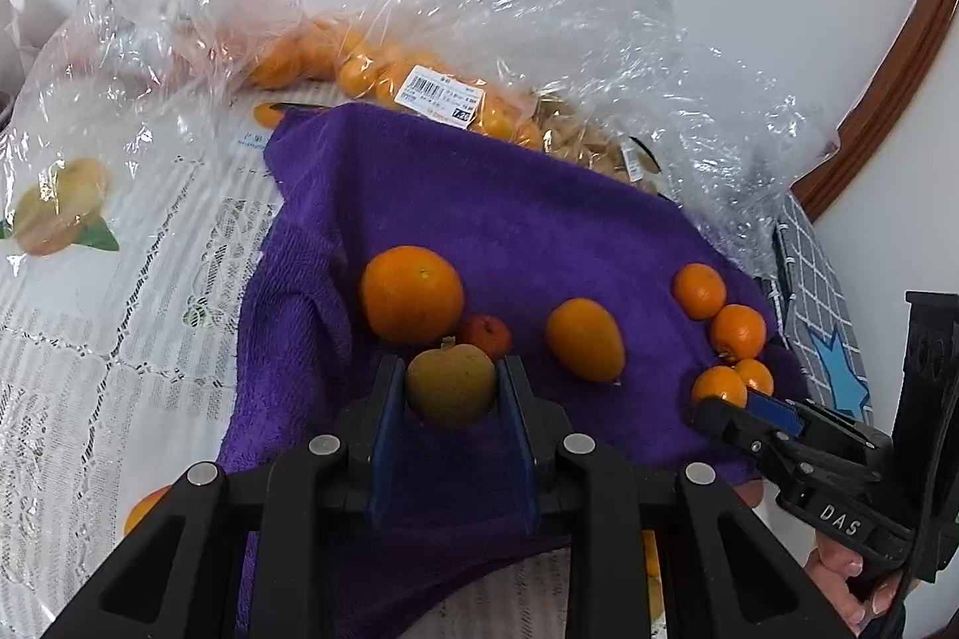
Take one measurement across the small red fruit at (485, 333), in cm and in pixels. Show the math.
Physical size: about 2.1 cm
Edges: (464, 322), (510, 347)
Apparent size = sqrt((510 - 464)^2 + (347 - 322)^2) = 52 px
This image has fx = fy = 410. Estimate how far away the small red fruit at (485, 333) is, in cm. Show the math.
Depth = focal length * physical size / apparent size = 410 * 2.1 / 52 = 16.6 cm
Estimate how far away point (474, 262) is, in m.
0.209
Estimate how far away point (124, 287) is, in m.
0.128
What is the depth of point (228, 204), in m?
0.178
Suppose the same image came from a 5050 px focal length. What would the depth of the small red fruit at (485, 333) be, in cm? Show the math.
Depth = focal length * physical size / apparent size = 5050 * 2.1 / 52 = 203.9 cm
